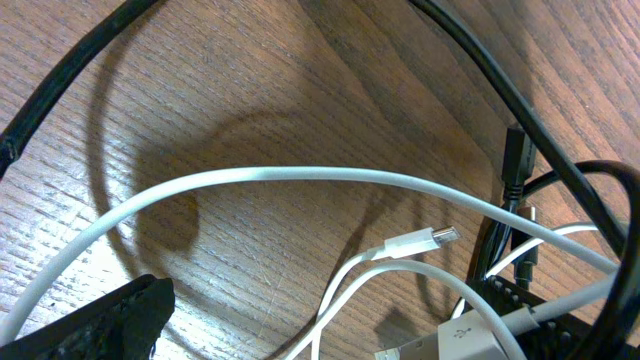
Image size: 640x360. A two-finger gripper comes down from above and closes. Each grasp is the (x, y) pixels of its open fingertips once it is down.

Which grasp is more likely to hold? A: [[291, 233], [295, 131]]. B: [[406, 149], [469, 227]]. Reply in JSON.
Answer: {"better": "B", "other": "misses"}

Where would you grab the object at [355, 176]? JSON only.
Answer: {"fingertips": [[429, 236], [442, 142]]}

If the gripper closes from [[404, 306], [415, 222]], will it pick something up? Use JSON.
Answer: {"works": true}

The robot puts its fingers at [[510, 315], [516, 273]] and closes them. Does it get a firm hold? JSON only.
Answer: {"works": false, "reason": "misses"}

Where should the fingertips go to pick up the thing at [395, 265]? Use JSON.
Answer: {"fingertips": [[406, 297], [409, 235]]}

